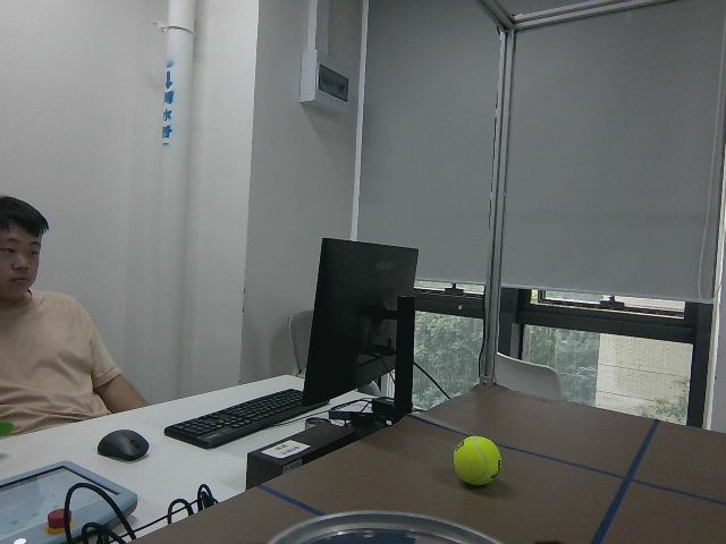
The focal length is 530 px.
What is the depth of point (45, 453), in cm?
100.4
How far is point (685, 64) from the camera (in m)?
2.121
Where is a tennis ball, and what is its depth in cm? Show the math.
Pixel: (478, 458)
Endpoints: (454, 460), (500, 460)
Size in pixels = 500 - 454 = 46 px
Physical size ≈ 6.6 cm
Distance = focal length · physical size / size in pixels = 530 · 6.6 / 46 = 76.0 cm
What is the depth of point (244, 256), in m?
2.204
